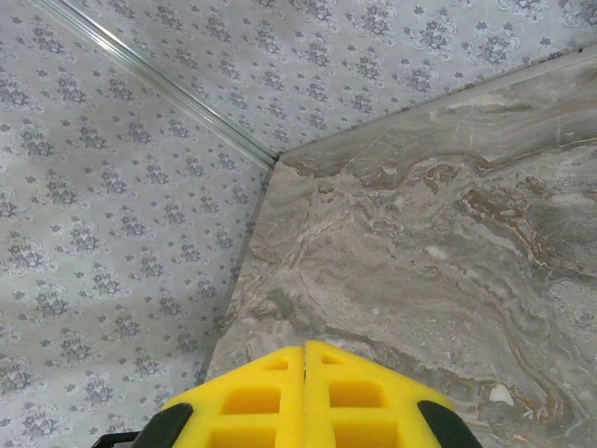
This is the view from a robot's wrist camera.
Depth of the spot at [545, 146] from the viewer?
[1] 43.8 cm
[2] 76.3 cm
1
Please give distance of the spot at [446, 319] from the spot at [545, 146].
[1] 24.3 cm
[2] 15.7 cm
1
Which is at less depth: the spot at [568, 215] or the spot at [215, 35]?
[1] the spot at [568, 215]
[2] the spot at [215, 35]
1
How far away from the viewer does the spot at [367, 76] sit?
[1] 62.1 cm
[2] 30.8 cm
1
